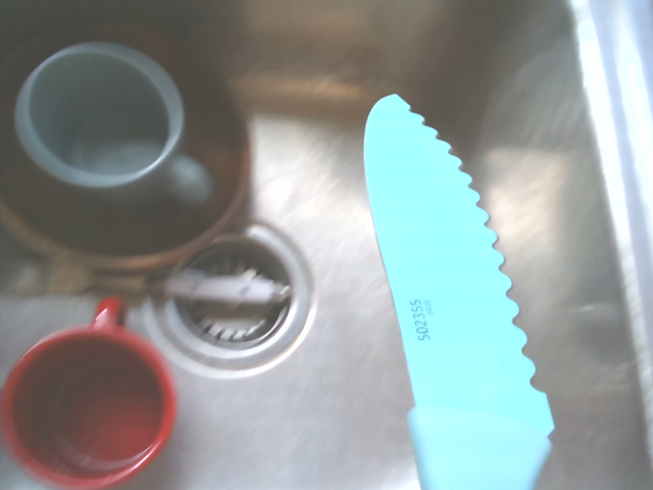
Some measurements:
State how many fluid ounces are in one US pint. 16 fluid ounces
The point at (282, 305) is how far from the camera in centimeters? 42.9 centimetres from the camera.
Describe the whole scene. A light blue knife with a wavy serrated edge is seen close up above a stainless steel sink. Blurred behind it are a red mug, a grey mug resting in a round brown pan or bowl, and the sink's drain.
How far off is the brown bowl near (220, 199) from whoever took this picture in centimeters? It's about 42.2 centimetres away.
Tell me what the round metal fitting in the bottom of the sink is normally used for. It lets water run out of the sink while catching larger scraps.
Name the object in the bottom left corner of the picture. A red mug
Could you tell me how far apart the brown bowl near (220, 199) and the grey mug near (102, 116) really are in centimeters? 9.5 centimetres or so.
